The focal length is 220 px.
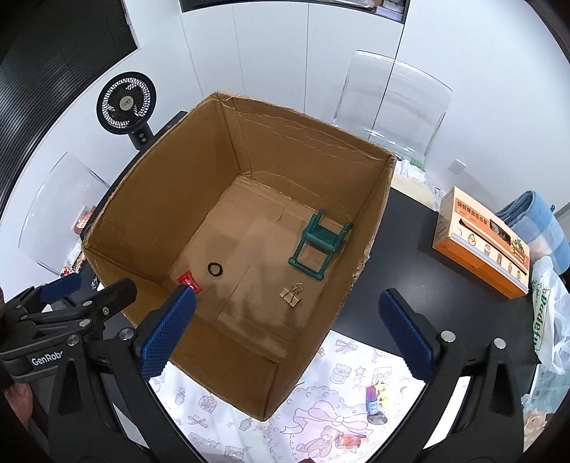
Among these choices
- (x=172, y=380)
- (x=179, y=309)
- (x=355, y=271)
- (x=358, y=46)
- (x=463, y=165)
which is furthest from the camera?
(x=463, y=165)

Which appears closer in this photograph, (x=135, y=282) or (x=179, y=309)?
(x=179, y=309)

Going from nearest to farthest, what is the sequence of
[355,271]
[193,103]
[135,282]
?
[355,271] → [135,282] → [193,103]

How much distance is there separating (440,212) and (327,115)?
0.99 meters

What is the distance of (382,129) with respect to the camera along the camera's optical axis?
1062 mm

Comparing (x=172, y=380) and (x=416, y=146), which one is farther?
(x=416, y=146)

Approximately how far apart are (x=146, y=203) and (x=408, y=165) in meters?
0.96

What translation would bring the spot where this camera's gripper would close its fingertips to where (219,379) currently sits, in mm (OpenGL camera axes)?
(-61, -102, -27)

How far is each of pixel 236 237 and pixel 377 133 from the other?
2.684 ft

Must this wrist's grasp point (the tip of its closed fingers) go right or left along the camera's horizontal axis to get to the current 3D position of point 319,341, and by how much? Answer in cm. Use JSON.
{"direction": "right", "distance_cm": 2.4}

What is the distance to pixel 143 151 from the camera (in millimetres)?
543

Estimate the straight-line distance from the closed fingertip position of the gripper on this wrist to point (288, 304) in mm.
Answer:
245

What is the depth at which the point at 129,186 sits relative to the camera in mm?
226

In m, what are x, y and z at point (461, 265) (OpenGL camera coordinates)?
(0.405, -0.092, -0.382)

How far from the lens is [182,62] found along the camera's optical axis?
3.573 feet

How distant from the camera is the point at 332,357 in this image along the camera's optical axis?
327mm

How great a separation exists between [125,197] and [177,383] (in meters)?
0.34

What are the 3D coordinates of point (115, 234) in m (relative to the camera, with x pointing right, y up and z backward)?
(-0.229, -0.012, -0.231)

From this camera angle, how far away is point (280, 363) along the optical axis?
31.2 cm

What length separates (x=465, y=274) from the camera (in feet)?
1.23

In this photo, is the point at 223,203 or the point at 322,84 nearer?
the point at 223,203

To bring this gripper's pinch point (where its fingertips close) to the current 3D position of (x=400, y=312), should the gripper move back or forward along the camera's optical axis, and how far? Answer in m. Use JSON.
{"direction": "back", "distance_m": 0.038}

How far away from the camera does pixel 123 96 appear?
1.624 ft

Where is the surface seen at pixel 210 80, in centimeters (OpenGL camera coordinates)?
(-54.6, 104.7, -126.4)

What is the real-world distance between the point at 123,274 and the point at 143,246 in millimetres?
59

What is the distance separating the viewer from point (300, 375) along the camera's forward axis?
0.14 meters

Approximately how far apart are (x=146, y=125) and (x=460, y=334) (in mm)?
1189
